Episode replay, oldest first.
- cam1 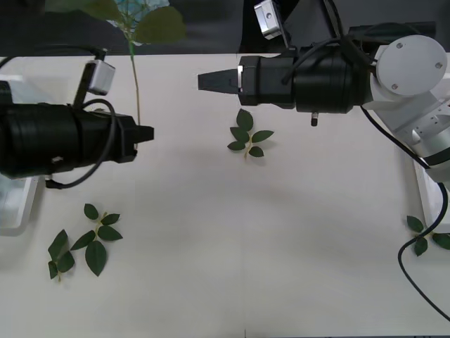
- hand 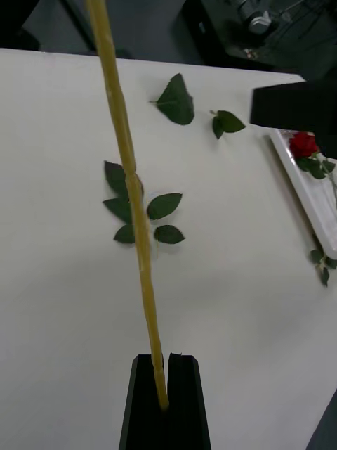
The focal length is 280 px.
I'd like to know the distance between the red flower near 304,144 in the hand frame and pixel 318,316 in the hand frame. 40.0 centimeters.
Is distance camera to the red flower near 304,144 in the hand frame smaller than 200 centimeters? Yes.
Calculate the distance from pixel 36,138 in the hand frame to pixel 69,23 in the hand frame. 149.5 centimeters.
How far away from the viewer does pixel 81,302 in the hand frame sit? 32.4 centimeters.
